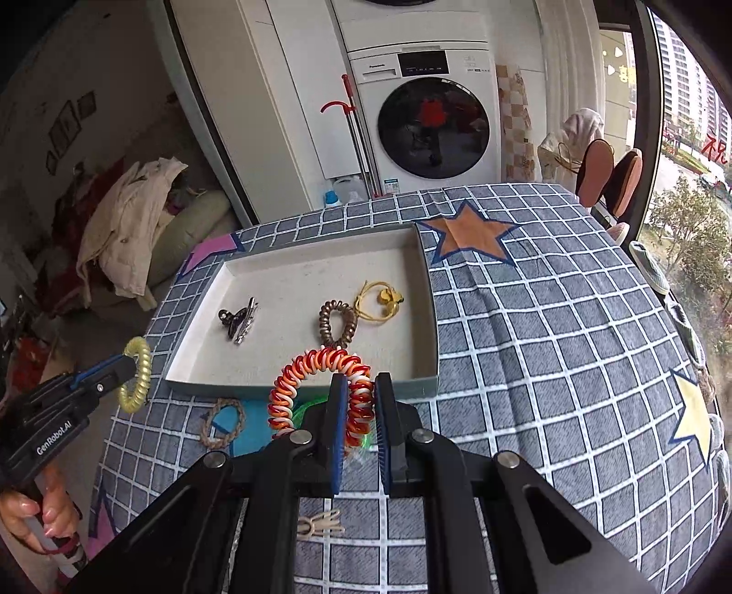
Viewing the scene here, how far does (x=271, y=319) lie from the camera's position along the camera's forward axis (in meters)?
0.327

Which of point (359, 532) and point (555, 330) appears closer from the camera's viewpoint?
point (359, 532)

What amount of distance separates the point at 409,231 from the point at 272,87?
885mm

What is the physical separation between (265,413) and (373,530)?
14.7 centimetres

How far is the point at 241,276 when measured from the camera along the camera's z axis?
1.341 feet

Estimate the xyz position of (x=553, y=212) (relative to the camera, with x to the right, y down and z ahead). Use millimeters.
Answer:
(314, -161, 351)

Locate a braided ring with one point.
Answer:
(223, 423)

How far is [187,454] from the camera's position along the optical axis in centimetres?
23.0

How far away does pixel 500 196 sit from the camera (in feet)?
1.311

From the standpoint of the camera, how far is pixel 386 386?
0.106 metres

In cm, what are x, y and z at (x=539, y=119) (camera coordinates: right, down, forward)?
(89.3, -95.3, 92.5)

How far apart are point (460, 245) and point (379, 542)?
0.337 meters

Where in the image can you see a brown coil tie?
(337, 322)

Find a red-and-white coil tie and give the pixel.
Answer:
(316,366)

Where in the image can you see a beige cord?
(320, 523)

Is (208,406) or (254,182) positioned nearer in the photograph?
(208,406)

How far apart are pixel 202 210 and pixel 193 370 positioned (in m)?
0.907

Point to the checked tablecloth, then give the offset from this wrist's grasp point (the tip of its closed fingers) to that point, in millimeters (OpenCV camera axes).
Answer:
(549, 320), offset (194, -28, 110)

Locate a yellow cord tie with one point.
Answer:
[382, 299]

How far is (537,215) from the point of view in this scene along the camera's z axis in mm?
352

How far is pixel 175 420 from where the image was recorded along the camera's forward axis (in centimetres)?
26.0

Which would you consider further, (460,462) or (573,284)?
(573,284)

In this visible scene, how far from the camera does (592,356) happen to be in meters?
0.198
